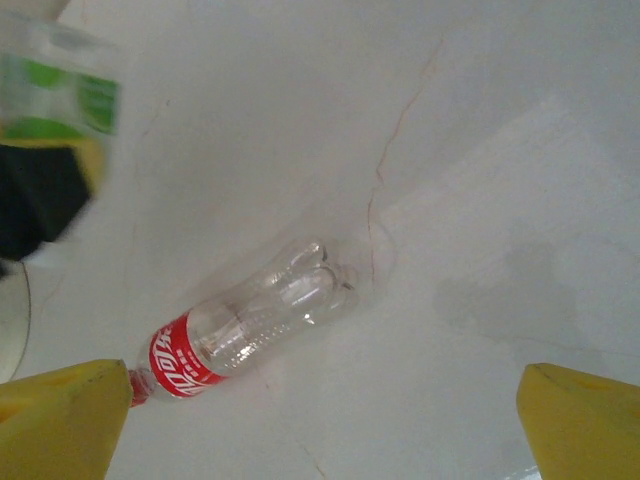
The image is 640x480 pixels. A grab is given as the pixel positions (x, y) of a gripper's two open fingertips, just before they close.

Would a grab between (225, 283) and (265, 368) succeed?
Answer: Yes

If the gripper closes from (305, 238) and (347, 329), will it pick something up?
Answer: No

